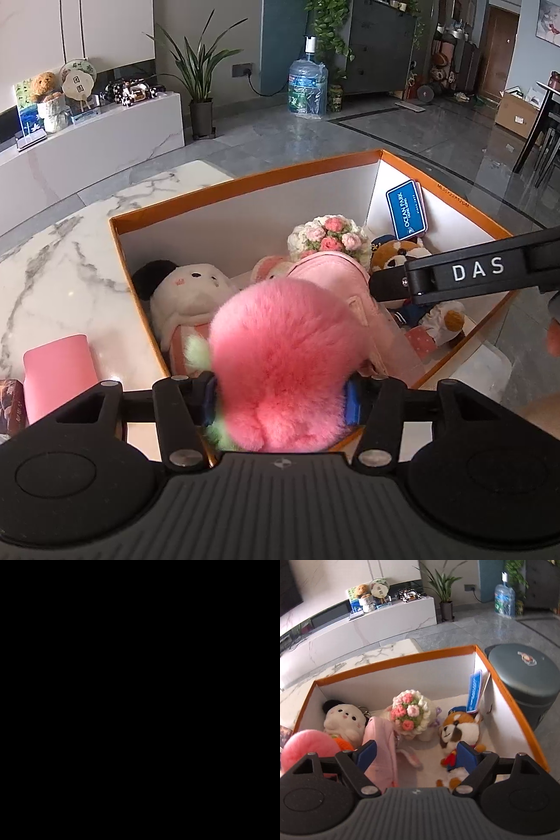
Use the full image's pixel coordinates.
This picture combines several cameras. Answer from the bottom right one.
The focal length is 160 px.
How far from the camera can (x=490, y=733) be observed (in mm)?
240

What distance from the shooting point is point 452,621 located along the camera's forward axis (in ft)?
5.051

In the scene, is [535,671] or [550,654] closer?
[535,671]

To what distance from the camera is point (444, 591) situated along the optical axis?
1331 millimetres

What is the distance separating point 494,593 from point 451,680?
218.0cm

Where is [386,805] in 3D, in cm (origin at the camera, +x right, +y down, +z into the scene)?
(-1.1, 3.5, 4.5)

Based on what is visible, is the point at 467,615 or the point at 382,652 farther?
the point at 467,615

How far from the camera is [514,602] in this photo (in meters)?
1.440

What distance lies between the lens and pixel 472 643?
121.1cm

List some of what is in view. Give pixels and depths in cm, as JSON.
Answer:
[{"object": "crochet bouquet", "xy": [412, 712], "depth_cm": 20.9}, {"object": "bag", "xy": [383, 745], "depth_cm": 16.7}, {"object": "fox plush", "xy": [460, 730], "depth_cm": 20.0}, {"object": "white plush", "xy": [345, 720], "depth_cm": 23.6}, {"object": "blue card", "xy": [474, 693], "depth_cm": 21.4}]

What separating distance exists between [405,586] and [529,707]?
1.635 m

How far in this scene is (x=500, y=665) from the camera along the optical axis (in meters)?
0.383

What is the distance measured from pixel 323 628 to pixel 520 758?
1828 mm

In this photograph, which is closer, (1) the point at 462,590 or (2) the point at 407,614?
(2) the point at 407,614

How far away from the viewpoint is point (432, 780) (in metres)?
0.214

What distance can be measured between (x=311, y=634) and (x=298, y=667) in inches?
15.05

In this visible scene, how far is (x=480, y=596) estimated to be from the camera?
167.6 cm

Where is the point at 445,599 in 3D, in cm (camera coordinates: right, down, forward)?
(25.9, -102.5, 141.3)
